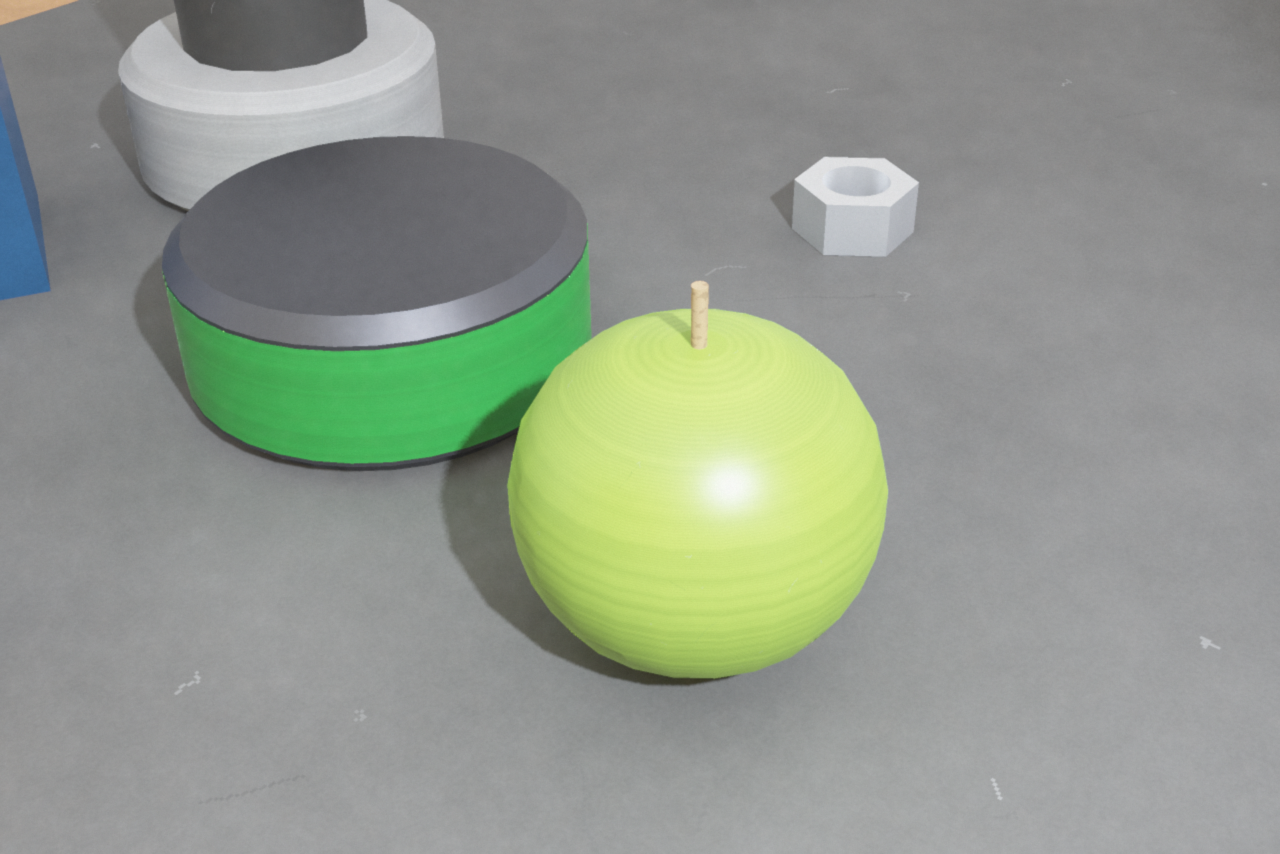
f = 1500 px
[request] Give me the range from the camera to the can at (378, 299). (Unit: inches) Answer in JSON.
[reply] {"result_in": 10.8}
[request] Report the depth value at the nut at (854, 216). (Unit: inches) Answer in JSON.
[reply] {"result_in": 13.8}
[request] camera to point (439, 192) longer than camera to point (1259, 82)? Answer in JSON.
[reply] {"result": false}
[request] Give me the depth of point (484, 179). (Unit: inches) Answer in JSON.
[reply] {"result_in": 12.4}
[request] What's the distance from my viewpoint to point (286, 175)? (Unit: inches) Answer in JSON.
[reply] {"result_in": 12.5}
